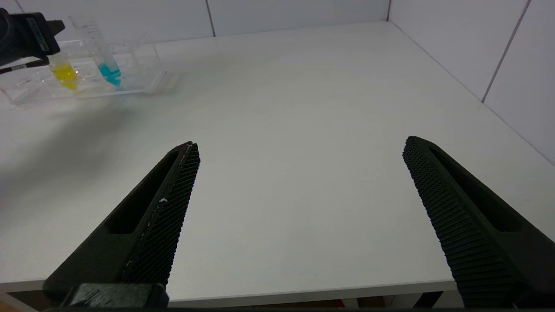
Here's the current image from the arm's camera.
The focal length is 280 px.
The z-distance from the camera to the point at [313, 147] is 35.6 cm.
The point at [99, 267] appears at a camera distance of 6.6 cm.
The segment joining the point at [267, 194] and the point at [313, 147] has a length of 9.1 cm.
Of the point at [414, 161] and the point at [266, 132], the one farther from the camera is the point at [266, 132].
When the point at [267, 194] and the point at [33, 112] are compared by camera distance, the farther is the point at [33, 112].
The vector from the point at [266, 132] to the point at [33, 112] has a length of 40.3 cm.
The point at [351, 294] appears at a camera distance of 23.5 cm.
